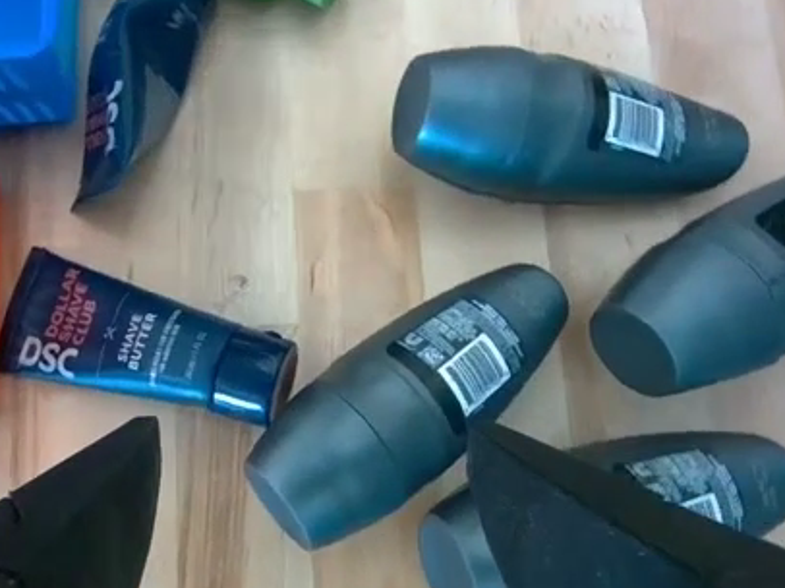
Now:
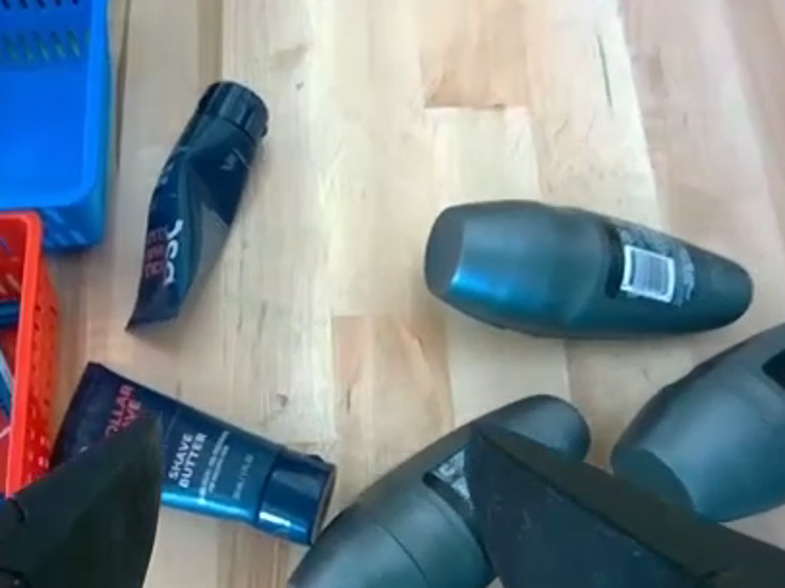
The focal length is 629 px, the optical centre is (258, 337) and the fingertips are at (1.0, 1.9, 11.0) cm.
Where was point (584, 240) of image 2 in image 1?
[565, 89]
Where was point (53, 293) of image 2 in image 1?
out of view
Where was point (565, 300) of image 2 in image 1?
[542, 157]
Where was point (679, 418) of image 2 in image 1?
[665, 278]
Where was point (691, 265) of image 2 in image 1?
[682, 117]
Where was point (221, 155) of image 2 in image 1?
[167, 10]
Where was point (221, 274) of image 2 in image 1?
[173, 148]
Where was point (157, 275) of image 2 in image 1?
[99, 146]
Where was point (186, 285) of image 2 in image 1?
[129, 153]
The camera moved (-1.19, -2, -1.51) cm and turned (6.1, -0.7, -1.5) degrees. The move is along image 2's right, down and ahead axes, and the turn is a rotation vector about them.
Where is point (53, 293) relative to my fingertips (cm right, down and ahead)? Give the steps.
Match in image 1: out of view, so can't triangulate
Depth by eye ≈ 23.2 cm
Right of the camera = (x - centre x) × depth / focal length = (53 - 258) × 23.2 / 629 = -7.6 cm
Down from the camera = (y - centre y) × depth / focal length = (293 - 337) × 23.2 / 629 = -1.6 cm
Offset = (right, down, depth) - fingertips = (-7.6, -1.6, 23.2) - (1.0, 1.9, 11.0) = (-8.6, -3.5, 12.2) cm
Between the fingers? no
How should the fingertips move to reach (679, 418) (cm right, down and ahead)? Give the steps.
Match in image 1: (665, 278)
Lens distortion: small
With the camera's turn undone = (665, 278) rotated by (-6.1, 0.7, 1.5) degrees = (675, 356)
Parallax in y = 356 - 418 = -62 px
Pixels from centre = 356 - 337 = 19 px
Depth = (focal length × move down - pixels from centre × move ahead) / parallax = (629 × (-2) - 19 × (-1.51)) / (-62) = (-1258 - (-28.69)) / (-62) = -1229.31 / (-62) = 19.8 cm
Right of the camera ≈ 13.4 cm
Down from the camera ≈ 2.6 cm
Offset = (right, down, depth) - fingertips = (13.4, 2.6, 19.8) - (1.0, 1.9, 11.0) = (12.4, 0.7, 8.8) cm
Between the fingers? no
